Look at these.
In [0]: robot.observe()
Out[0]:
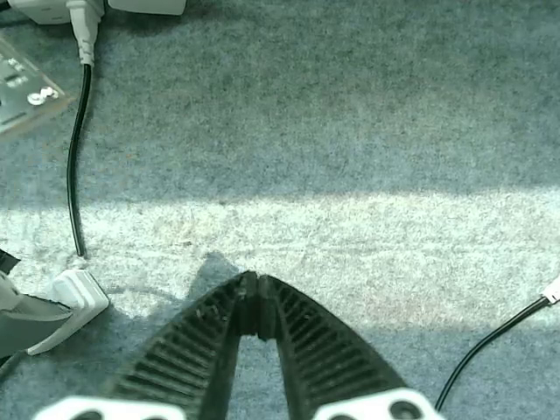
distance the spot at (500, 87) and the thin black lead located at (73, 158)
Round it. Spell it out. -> Thirty centimetres.
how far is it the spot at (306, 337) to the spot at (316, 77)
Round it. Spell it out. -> Twenty-two centimetres.
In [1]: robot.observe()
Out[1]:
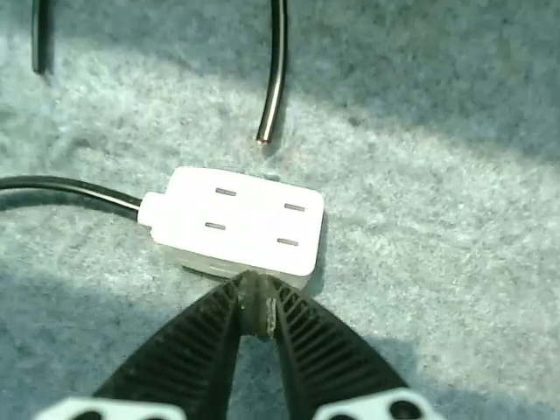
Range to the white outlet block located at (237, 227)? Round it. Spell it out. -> Thirteen centimetres.
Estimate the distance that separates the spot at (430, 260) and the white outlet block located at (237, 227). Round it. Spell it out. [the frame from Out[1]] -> Seven centimetres.
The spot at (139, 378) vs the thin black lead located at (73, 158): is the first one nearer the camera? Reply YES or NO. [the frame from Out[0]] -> YES.
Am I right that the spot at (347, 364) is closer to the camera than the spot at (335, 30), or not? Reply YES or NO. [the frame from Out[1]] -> YES.
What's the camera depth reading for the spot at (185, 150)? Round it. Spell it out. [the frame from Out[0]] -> Twenty-seven centimetres.
